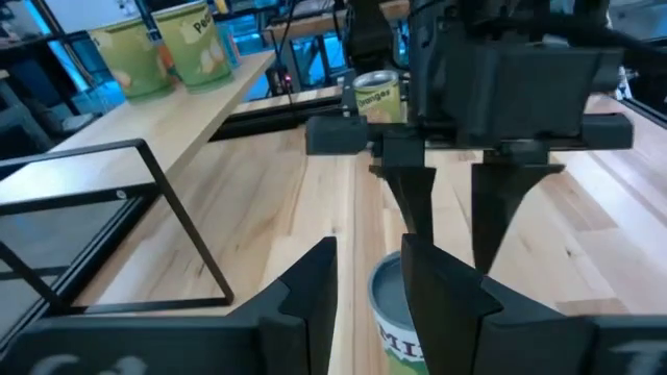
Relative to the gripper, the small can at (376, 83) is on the right.
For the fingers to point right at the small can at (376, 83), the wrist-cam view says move up.
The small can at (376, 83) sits 47.9 cm from the camera.
